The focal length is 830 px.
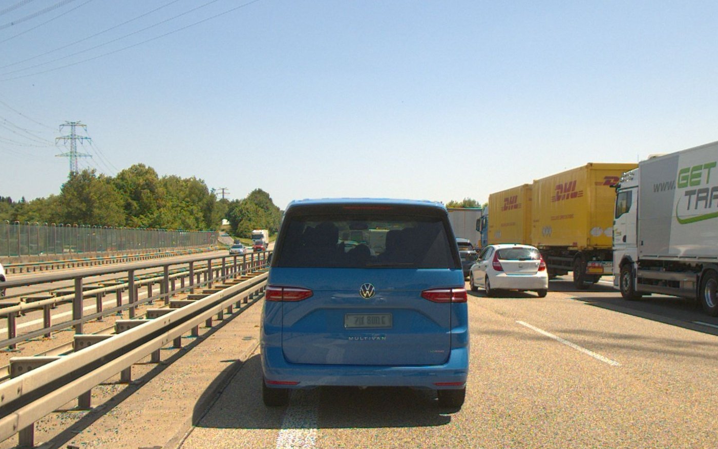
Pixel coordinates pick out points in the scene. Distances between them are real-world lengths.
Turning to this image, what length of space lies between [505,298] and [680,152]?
6112mm

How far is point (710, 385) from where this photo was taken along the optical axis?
29.7 feet

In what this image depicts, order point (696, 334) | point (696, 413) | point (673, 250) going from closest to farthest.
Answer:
1. point (696, 413)
2. point (696, 334)
3. point (673, 250)

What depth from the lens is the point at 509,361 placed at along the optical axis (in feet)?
35.1

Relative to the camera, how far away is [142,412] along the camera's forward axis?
22.7 feet

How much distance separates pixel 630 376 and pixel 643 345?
10.1ft

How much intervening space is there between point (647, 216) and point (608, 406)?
15.1 m

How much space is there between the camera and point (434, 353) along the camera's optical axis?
7.04m

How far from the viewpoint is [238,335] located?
498 inches

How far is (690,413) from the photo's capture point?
7.54m

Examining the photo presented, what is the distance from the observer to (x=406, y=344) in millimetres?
6996

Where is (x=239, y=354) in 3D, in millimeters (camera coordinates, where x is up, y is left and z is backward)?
(-1591, 1527, -10574)

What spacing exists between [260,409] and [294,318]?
3.22 ft

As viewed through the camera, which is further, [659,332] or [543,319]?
[543,319]

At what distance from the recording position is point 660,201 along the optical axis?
68.7ft

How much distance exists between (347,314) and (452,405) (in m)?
1.41

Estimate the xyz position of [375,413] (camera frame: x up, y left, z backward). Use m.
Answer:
(-1.57, -0.14, -7.21)

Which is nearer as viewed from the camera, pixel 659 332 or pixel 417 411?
pixel 417 411

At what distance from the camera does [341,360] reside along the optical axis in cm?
701

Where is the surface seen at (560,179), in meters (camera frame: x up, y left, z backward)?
(1.58, -7.46, -30.74)

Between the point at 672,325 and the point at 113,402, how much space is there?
11.7 metres

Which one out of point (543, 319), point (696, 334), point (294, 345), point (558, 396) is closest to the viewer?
point (294, 345)

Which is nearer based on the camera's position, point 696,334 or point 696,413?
point 696,413
